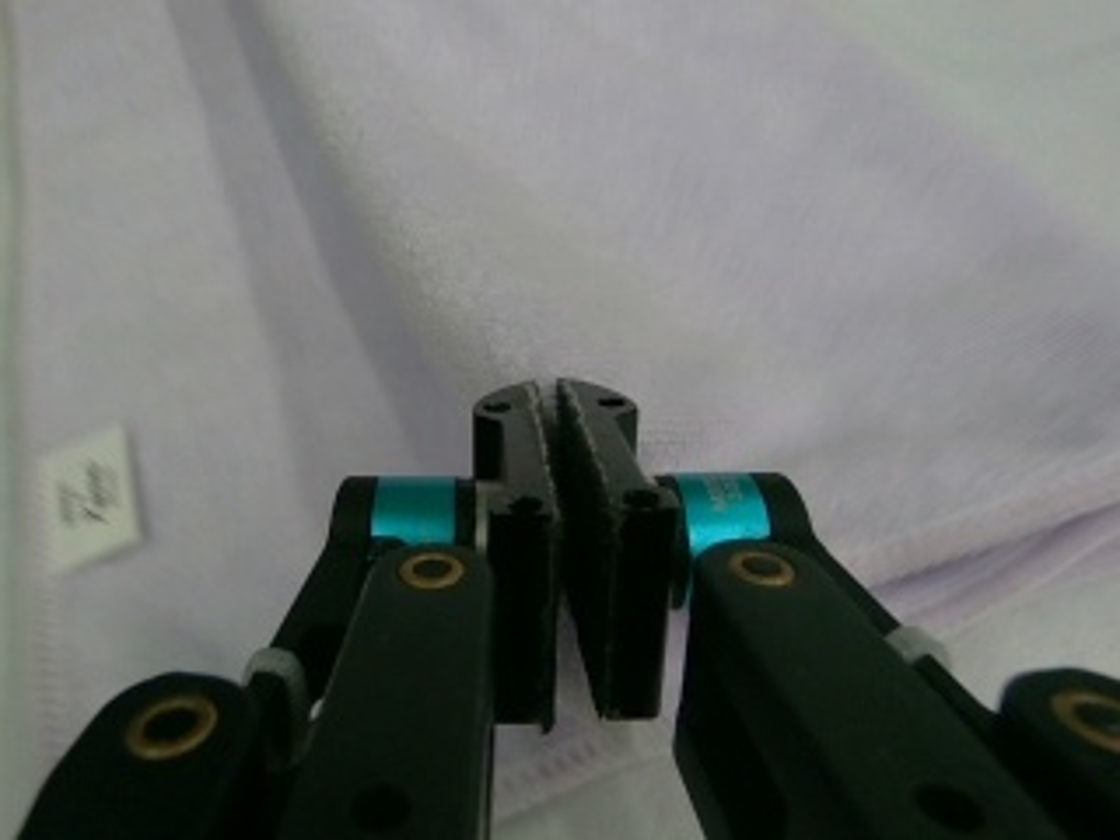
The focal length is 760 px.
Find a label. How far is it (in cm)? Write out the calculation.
Location: (92, 502)
Edges: (45, 507), (135, 491)
Span in pixels = √((135 − 45)² + (507 − 491)²) = 91 px
True span ≈ 2.0 cm
Depth = focal length × true span ÷ span in pixels = 760 × 2.0 ÷ 91 = 16.7 cm
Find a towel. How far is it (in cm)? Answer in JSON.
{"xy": [778, 211], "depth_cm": 18.5}
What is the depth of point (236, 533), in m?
0.154
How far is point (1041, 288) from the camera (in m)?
0.165
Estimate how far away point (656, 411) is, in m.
0.156
